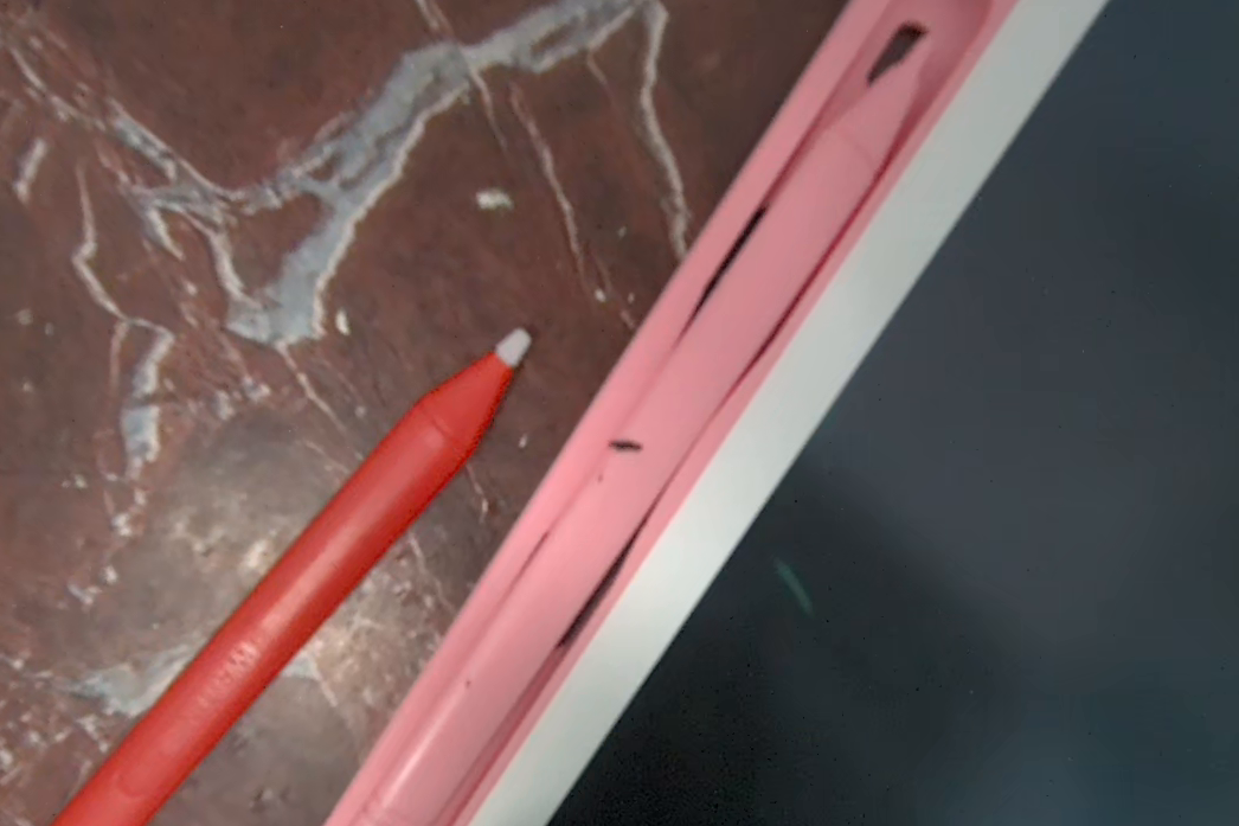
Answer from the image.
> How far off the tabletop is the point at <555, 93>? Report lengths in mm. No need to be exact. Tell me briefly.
It's 0 millimeters up.
